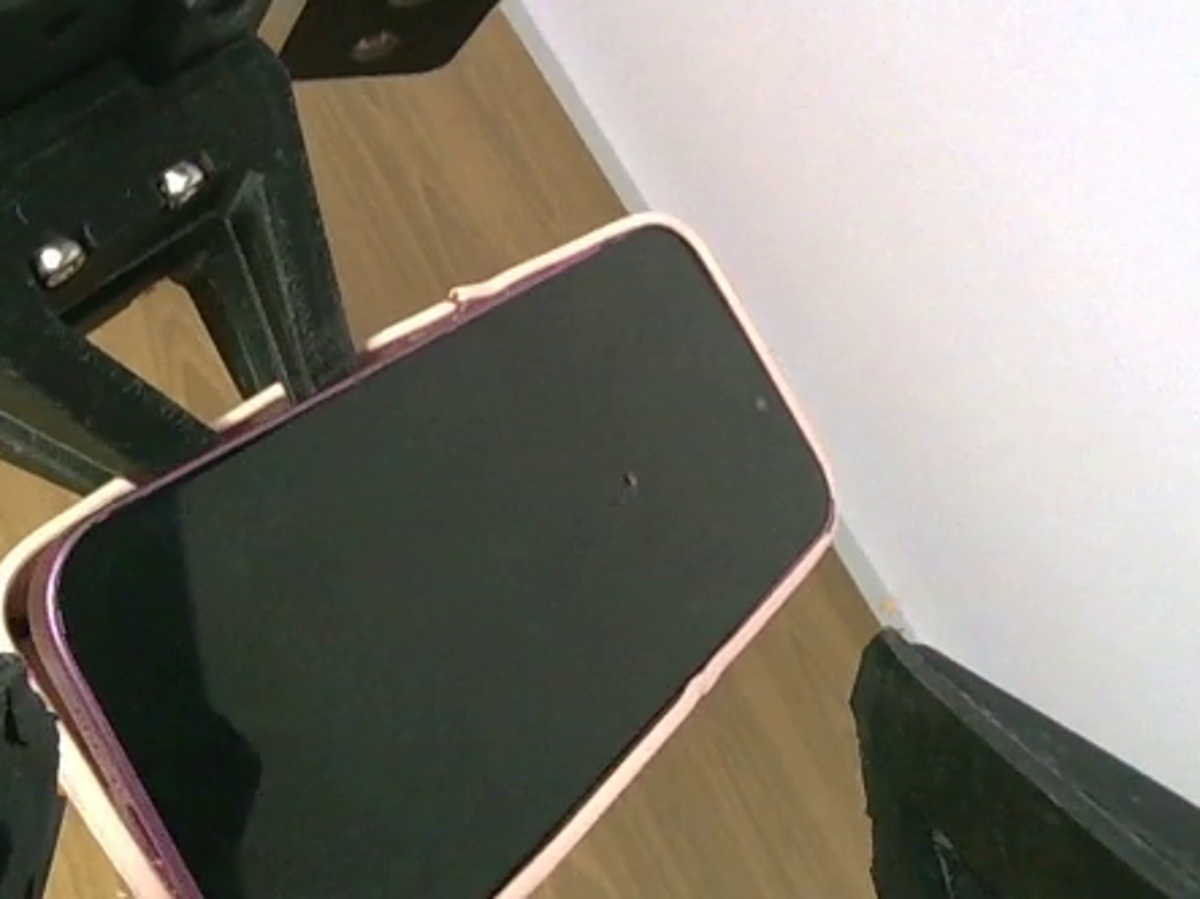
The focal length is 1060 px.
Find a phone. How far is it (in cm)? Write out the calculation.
Pixel: (358, 659)
Endpoints: (319, 397), (573, 841)
Size in the image = √((573 − 319)² + (841 − 397)²) = 512 px
Actual size ≈ 7.1 cm
Distance = focal length × actual size / size in the image = 1060 × 7.1 / 512 = 14.7 cm
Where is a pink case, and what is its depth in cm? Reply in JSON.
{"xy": [131, 835], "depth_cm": 11.9}
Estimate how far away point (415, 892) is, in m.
0.131
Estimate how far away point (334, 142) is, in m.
0.564
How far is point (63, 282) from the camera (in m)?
0.141
